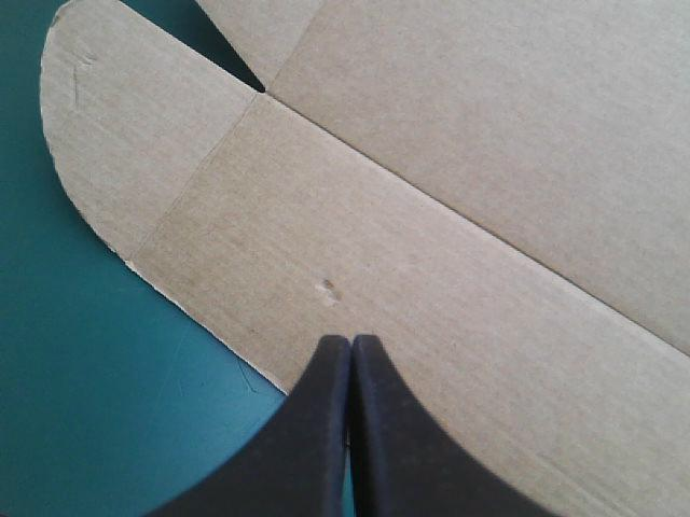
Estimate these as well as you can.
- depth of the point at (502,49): 10.7 in
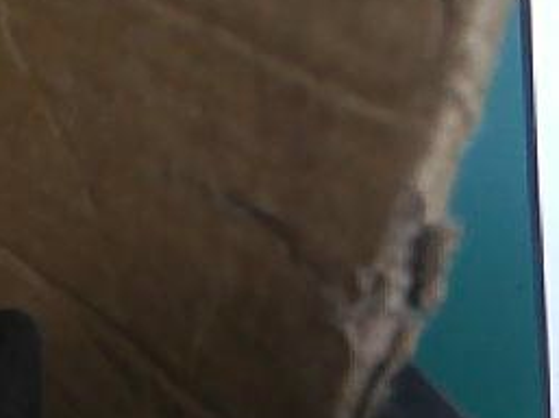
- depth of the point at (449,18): 3.6 in
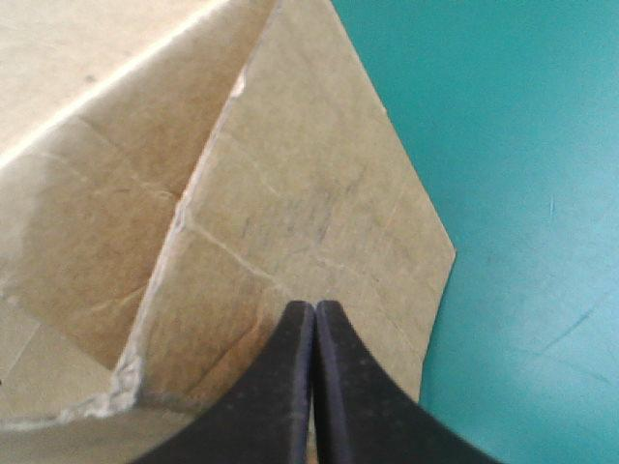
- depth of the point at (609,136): 9.0 in
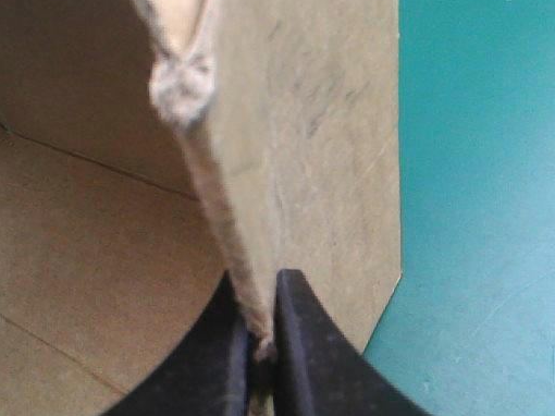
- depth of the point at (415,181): 10.1 in
